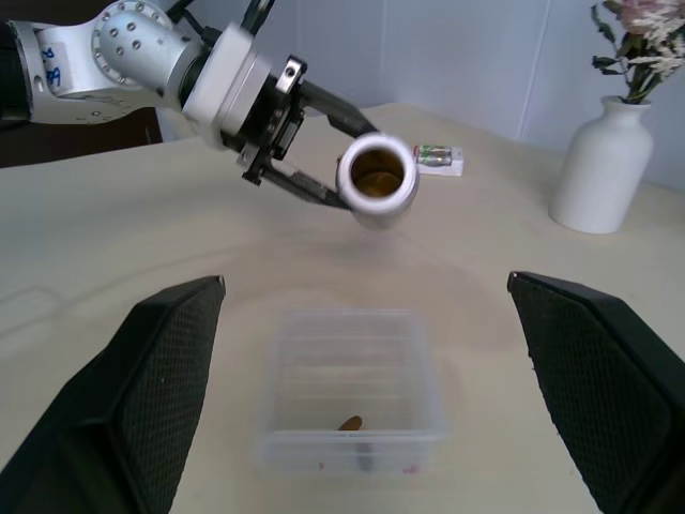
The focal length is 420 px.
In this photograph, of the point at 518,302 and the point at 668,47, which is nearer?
the point at 518,302

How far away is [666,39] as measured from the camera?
369mm

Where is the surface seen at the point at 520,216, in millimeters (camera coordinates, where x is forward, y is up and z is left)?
(520, 50, -227)

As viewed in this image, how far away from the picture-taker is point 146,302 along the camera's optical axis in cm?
7.6

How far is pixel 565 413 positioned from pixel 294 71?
10.15 inches

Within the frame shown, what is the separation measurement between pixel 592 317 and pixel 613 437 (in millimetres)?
19

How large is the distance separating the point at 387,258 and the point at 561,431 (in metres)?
0.353

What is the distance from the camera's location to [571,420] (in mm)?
77

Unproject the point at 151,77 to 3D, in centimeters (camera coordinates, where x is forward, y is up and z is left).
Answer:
(26.3, 11.3, 11.6)

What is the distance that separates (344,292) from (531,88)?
0.601 meters

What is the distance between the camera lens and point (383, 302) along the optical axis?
14.74 inches

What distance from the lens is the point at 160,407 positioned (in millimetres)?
66

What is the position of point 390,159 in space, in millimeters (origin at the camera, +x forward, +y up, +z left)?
(249, 58, -31)

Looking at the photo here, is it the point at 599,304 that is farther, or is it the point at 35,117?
the point at 35,117

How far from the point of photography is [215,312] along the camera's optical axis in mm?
97

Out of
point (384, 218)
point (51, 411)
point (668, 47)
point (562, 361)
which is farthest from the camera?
point (668, 47)

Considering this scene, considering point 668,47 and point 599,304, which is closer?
point 599,304

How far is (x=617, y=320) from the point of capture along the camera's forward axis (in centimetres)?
6.9

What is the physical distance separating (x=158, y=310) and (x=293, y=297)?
1.009ft

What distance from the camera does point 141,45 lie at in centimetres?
25.9

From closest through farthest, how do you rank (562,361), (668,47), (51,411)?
(51,411) → (562,361) → (668,47)

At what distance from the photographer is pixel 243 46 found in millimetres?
254

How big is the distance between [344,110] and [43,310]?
1.023 ft
